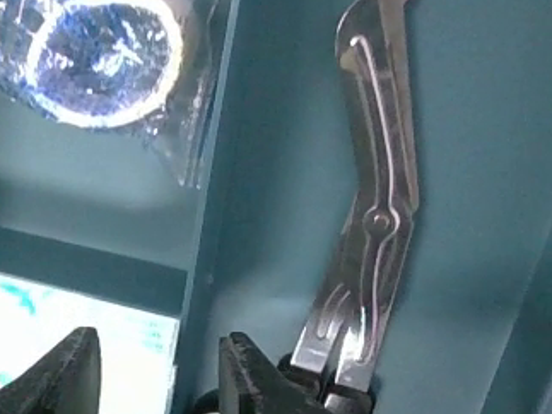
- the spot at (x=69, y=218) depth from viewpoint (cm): 16.8
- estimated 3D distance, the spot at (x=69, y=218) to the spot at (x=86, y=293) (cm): 2.6
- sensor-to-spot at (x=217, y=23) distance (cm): 14.8
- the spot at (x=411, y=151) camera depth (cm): 15.3
